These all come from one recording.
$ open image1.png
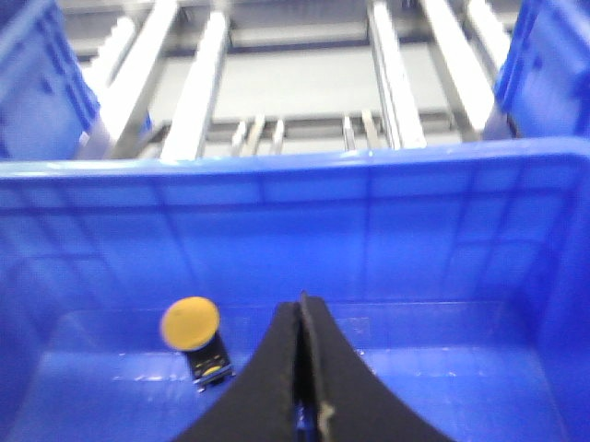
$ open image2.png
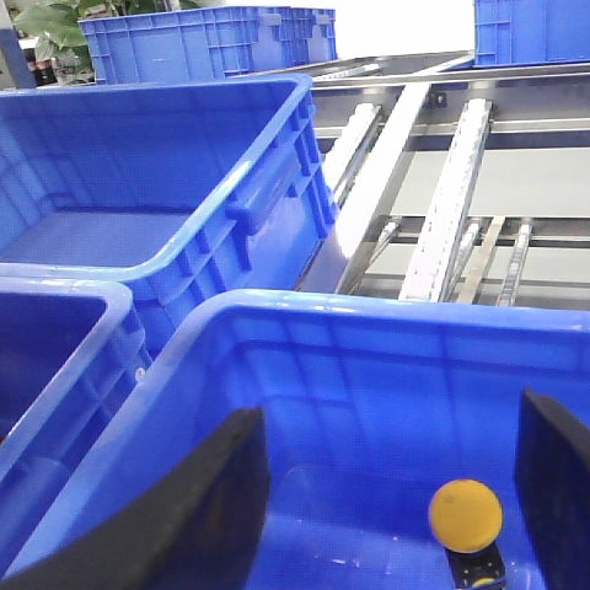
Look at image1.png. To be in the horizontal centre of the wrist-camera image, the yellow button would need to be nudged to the right.
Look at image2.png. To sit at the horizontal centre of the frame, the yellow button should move left.
